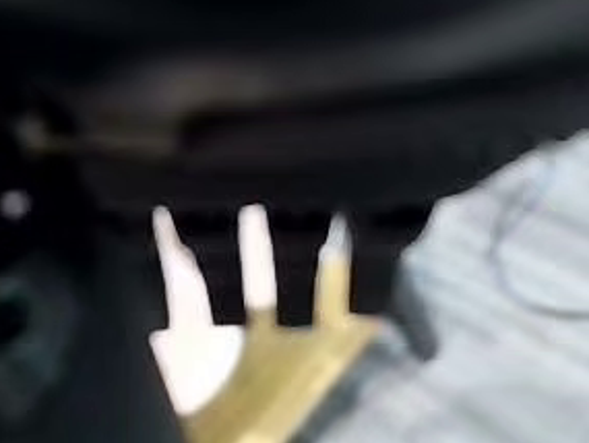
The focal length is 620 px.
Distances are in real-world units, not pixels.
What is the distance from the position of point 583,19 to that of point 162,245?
58 mm

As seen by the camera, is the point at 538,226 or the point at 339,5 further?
the point at 538,226

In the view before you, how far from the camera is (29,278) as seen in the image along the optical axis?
65mm

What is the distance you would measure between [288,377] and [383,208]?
486 millimetres

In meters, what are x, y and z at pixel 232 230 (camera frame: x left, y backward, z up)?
(0.010, -0.105, -0.002)

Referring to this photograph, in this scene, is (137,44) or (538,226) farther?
(538,226)

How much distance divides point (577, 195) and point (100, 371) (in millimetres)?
661

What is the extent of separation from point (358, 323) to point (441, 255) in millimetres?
160

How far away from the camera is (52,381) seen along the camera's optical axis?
0.06 m

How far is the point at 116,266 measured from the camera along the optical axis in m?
0.07

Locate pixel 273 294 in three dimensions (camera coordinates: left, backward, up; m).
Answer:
(0.004, -0.132, -0.016)

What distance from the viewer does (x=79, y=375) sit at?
0.220ft

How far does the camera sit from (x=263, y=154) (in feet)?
0.21

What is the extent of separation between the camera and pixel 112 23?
0.171ft

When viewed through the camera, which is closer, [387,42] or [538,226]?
[387,42]

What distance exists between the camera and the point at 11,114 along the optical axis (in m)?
0.06

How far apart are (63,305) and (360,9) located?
42 mm

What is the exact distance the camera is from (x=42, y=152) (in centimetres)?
6.2

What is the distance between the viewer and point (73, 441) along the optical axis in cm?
6.7

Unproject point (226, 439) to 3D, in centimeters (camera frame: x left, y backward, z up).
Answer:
(6.2, -54.2, -19.8)
